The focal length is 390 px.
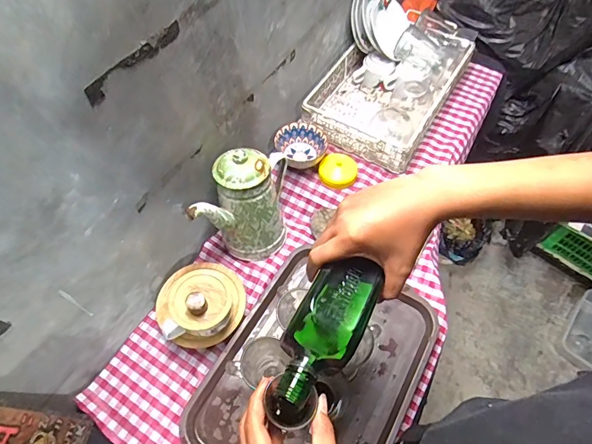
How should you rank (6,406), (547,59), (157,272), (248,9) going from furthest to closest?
(547,59) > (157,272) > (248,9) > (6,406)

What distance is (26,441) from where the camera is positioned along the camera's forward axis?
519mm

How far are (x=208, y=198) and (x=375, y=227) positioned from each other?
429 millimetres

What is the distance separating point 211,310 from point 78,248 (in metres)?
0.22

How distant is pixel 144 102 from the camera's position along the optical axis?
0.49 meters

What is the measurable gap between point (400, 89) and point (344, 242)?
663 millimetres

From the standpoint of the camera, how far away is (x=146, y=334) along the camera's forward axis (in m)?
0.71

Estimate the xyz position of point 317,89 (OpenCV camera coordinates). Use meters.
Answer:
(0.052, -0.322, 0.949)

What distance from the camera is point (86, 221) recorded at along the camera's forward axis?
497 mm

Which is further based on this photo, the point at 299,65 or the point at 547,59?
the point at 547,59

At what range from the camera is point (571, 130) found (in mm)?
1072

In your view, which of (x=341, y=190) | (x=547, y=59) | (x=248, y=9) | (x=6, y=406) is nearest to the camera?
(x=6, y=406)

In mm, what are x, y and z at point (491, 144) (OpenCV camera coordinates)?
(615, -245, 1228)

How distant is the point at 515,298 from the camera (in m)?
1.53

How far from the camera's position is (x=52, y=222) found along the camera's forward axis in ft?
1.47

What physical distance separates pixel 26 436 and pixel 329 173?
0.66m

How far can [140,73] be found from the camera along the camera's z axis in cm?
46.5

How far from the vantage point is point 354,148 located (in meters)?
0.88

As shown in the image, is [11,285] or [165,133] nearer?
[11,285]

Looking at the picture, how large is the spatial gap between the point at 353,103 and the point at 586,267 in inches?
43.98

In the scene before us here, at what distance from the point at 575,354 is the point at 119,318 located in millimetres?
1506

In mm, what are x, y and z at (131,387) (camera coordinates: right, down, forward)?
(-280, 282, 667)

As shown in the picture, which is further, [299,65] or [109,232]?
[299,65]
